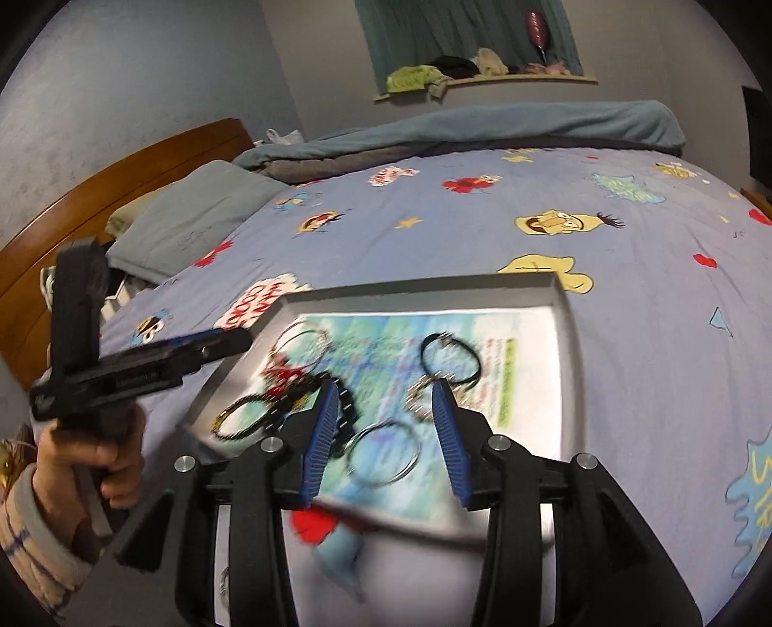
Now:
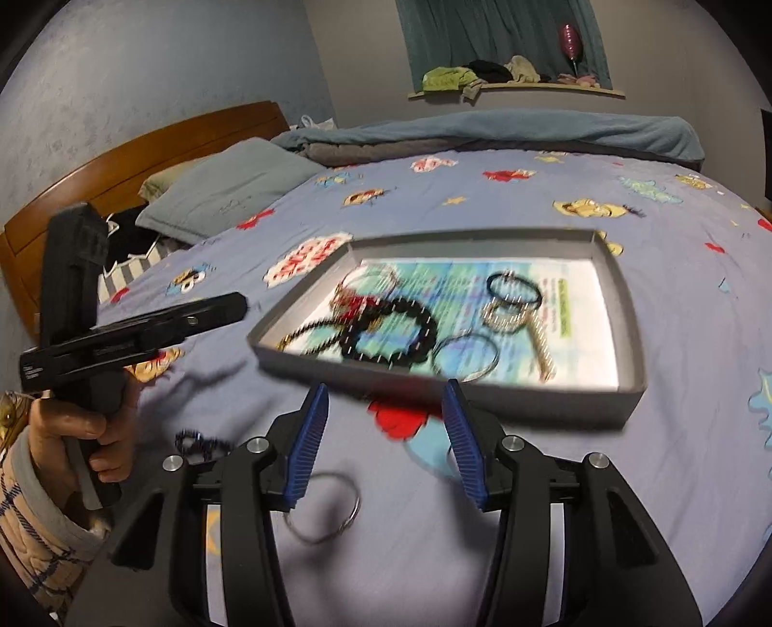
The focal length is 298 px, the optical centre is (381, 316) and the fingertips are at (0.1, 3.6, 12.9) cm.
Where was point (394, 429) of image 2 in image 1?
[306, 531]
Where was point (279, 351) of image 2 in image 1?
[213, 432]
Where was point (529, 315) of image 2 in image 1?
[460, 399]
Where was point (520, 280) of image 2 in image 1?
[460, 344]
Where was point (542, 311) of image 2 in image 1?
[480, 389]
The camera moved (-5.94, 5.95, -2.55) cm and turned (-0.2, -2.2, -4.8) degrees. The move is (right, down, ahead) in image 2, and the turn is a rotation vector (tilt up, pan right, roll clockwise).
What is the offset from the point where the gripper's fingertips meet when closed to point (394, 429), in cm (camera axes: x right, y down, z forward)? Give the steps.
Same point in image 1: (306, 531)
Lens distortion: too large to triangulate
Estimated depth ≈ 17.1 cm
Right of the camera ≈ 0.8 cm
Down from the camera ≈ 6.8 cm
Offset = (right, down, depth) − fingertips = (0.8, 6.8, 17.1) − (0.1, 3.6, 12.9) = (0.7, 3.2, 4.2) cm
If I closed now, would that point be between the fingertips? no
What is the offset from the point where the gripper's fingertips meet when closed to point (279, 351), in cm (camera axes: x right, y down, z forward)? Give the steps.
Same point in image 1: (213, 432)
Lens distortion: too large to triangulate
Estimated depth ≈ 21.8 cm
Right of the camera ≈ -7.9 cm
Down from the camera ≈ 2.7 cm
Offset = (right, down, depth) − fingertips = (-7.9, 2.7, 21.8) − (0.1, 3.6, 12.9) = (-8.0, -0.9, 8.9) cm
If I closed now, would that point be between the fingertips? no
